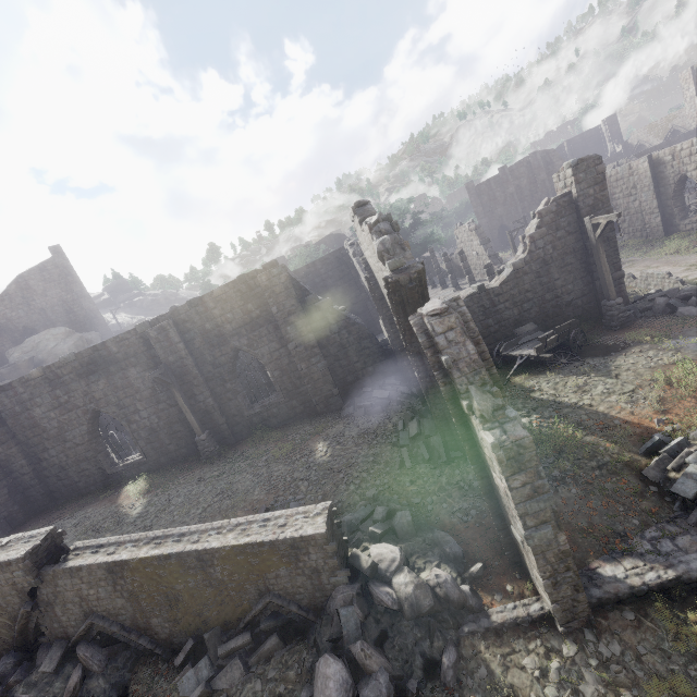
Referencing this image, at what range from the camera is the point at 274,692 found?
657 centimetres

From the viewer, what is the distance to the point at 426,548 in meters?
7.76

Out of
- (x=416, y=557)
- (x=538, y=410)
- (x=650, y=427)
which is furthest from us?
(x=538, y=410)

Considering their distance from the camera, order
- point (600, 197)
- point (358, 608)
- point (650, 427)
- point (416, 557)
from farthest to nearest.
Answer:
point (600, 197), point (650, 427), point (416, 557), point (358, 608)

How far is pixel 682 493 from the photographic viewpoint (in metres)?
6.96

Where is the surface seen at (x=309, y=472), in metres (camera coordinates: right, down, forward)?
(-1.32, 4.21, 11.86)

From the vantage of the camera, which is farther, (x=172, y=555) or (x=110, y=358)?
(x=110, y=358)

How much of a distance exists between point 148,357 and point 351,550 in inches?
515

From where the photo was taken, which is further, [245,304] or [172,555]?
[245,304]

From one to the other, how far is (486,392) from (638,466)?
5190 mm

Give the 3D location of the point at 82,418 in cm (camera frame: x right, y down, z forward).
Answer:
(-1268, 334, 1659)

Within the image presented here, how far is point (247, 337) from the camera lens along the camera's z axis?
16078 millimetres

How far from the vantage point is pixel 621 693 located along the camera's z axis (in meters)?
5.22

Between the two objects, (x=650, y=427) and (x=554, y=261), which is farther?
(x=554, y=261)

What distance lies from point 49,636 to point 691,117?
62.6 metres

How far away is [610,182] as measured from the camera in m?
28.1

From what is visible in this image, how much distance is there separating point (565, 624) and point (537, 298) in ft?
44.0

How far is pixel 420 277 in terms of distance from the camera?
313 inches

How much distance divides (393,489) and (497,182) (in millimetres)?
56623

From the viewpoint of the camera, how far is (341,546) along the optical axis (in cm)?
761

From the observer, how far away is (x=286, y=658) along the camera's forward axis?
699cm

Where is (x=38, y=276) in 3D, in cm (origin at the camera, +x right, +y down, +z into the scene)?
(-3815, -892, 4291)

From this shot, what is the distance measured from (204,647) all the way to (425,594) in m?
4.94
